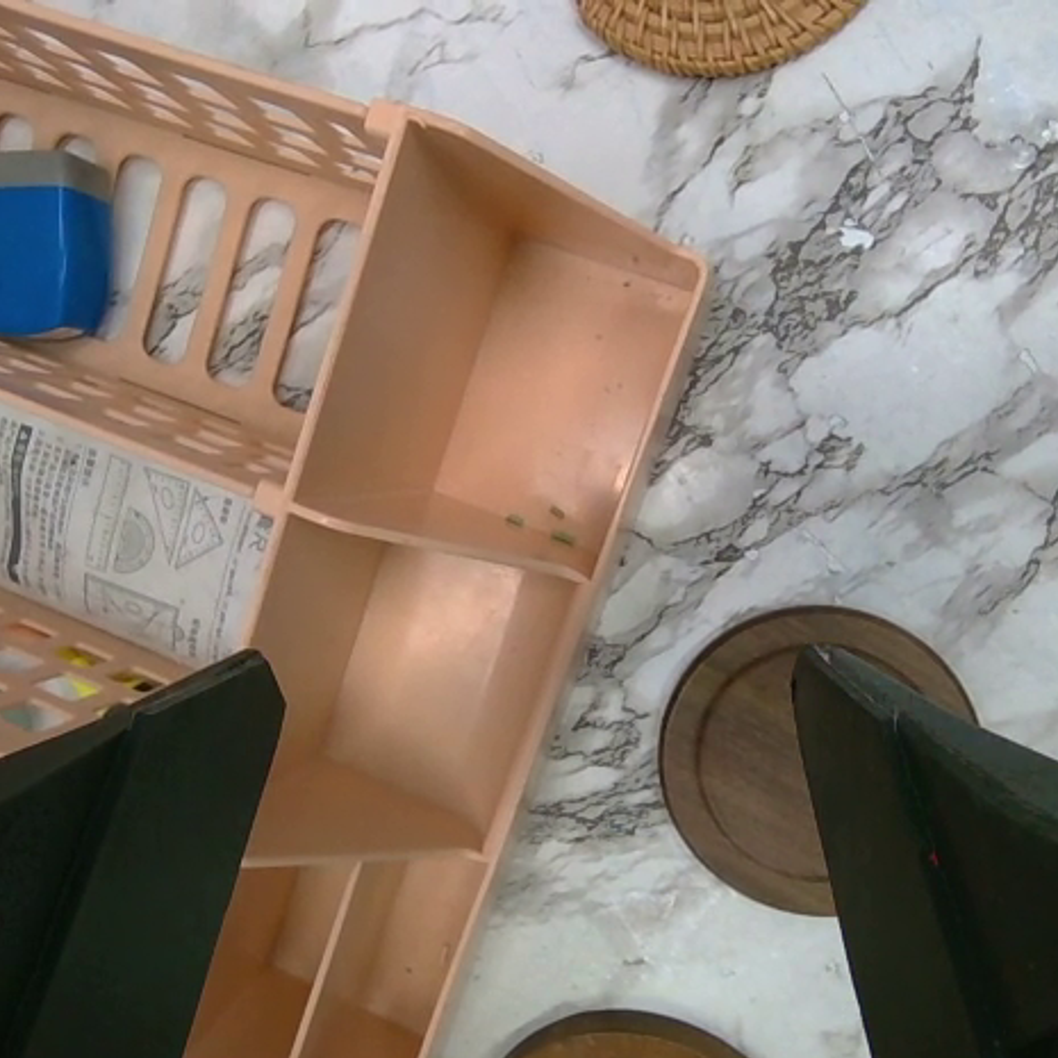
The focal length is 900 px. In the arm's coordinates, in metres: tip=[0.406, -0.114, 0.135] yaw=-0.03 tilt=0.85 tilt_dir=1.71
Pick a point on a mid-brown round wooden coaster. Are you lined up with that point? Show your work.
Mid-brown round wooden coaster: at (592, 1052)
Spot straight below the gripper: (624, 604)
Error right in the image ~ -0.009 m
Error up in the image ~ -0.135 m
Image right, in the arm's axes = (cos(yaw), sin(yaw)) = (cos(-0.03), sin(-0.03)) = (1.000, -0.030)
Image up, in the arm's axes = (-sin(yaw), cos(yaw)) = (0.030, 1.000)
Move = error right * image right + error up * image up = -0.009 * (1.000, -0.030) + (-0.135) * (0.030, 1.000) = (-0.013, -0.135) m
New position = tip + move = (0.406, -0.114) + (-0.013, -0.135) = (0.393, -0.249) m
Length of the move = sqrt((-0.013)**2 + (-0.135)**2) = 0.136 m
Lined up (within 0.02 m)? 0.136 >= 0.02, so no
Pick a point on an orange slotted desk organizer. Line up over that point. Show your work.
Orange slotted desk organizer: at (506, 365)
Spot straight below the gripper: (624, 604)
Error right in the image ~ -0.034 m
Error up in the image ~ 0.070 m
Image right, in the arm's axes = (cos(yaw), sin(yaw)) = (cos(-0.03), sin(-0.03)) = (1.000, -0.030)
Image up, in the arm's axes = (-sin(yaw), cos(yaw)) = (0.030, 1.000)
Move = error right * image right + error up * image up = -0.034 * (1.000, -0.030) + 0.070 * (0.030, 1.000) = (-0.032, 0.071) m
New position = tip + move = (0.406, -0.114) + (-0.032, 0.071) = (0.374, -0.043) m
Length of the move = sqrt((-0.032)**2 + 0.071**2) = 0.078 m
Lined up to begin with (within 0.02 m)? 0.078 >= 0.02, so no
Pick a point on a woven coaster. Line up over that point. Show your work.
Woven coaster: at (672, 35)
Spot straight below the gripper: (624, 604)
Error right in the image ~ 0.015 m
Error up in the image ~ 0.158 m
Image right, in the arm's axes = (cos(yaw), sin(yaw)) = (cos(-0.03), sin(-0.03)) = (1.000, -0.030)
Image up, in the arm's axes = (-sin(yaw), cos(yaw)) = (0.030, 1.000)
Move = error right * image right + error up * image up = 0.015 * (1.000, -0.030) + 0.158 * (0.030, 1.000) = (0.020, 0.158) m
New position = tip + move = (0.406, -0.114) + (0.020, 0.158) = (0.426, 0.044) m
Length of the move = sqrt(0.020**2 + 0.158**2) = 0.159 m
Lined up to begin with (within 0.02 m)? 0.159 >= 0.02, so no
